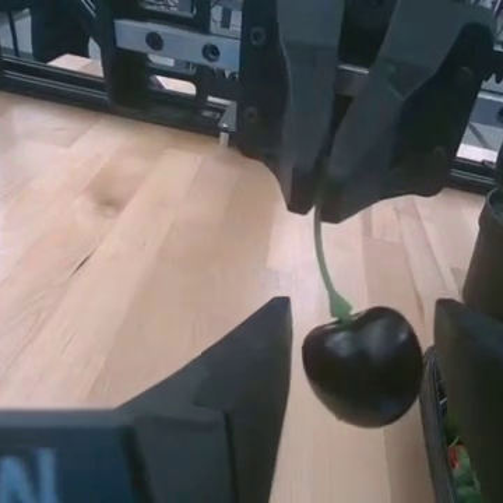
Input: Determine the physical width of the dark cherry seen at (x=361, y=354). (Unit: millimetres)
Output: 25 millimetres
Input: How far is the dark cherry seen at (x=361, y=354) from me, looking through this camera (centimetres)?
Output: 9.5 centimetres
